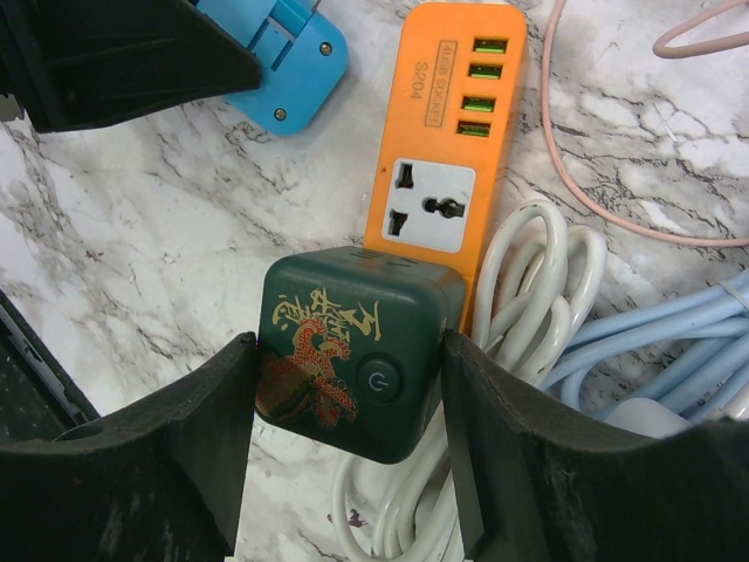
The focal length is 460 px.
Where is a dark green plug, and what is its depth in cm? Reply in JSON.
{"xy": [355, 319], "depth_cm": 13.2}
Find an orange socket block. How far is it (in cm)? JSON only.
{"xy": [459, 79], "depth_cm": 17.7}
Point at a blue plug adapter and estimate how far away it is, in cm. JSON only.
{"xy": [300, 49], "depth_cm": 20.9}
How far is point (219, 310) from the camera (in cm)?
25.7
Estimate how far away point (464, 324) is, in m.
0.18
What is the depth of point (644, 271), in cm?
19.0
